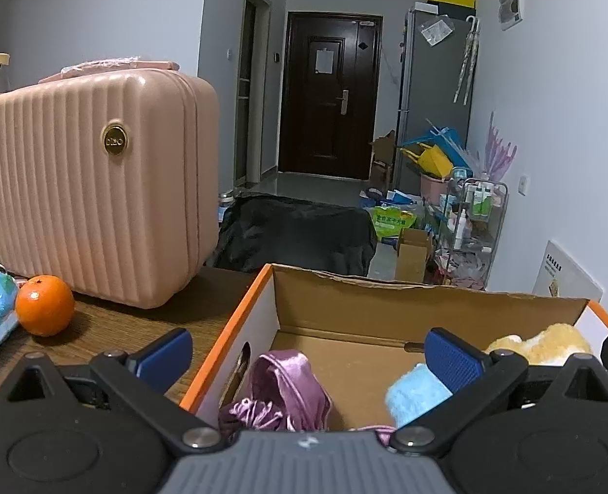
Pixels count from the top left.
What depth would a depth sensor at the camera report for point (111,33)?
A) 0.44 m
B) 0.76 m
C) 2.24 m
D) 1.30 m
C
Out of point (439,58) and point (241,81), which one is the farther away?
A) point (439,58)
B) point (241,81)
B
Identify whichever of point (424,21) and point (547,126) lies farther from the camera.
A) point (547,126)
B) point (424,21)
B
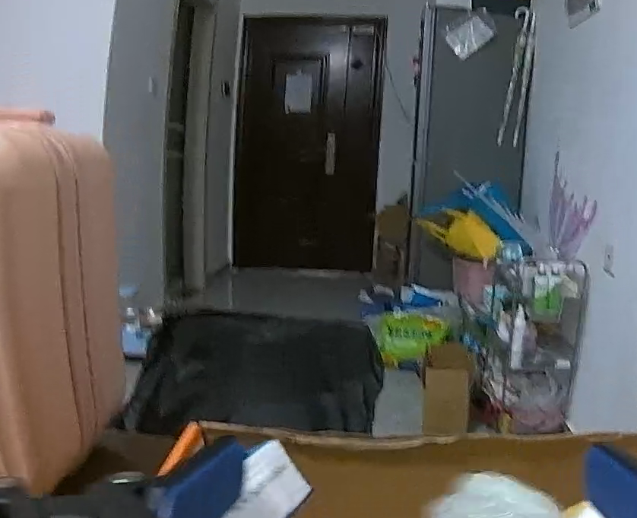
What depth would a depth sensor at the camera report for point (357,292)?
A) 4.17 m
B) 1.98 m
A
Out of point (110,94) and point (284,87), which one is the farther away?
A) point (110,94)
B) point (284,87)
B
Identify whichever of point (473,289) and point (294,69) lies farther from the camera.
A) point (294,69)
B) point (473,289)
A
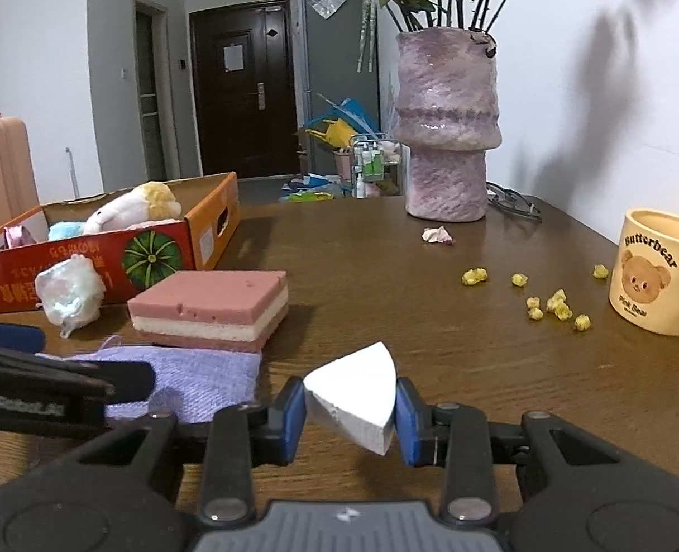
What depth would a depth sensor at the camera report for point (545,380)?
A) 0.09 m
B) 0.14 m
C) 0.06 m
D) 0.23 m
D
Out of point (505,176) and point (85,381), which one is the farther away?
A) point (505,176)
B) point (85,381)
A
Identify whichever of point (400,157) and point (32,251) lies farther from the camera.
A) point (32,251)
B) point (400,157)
B
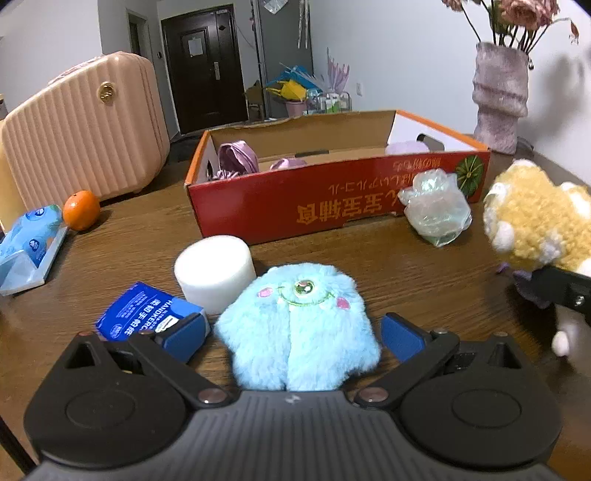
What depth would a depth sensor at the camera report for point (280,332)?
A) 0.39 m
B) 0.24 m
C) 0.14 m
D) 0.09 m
C
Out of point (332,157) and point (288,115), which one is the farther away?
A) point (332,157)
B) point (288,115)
B
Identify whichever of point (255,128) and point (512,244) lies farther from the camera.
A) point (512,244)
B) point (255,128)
B
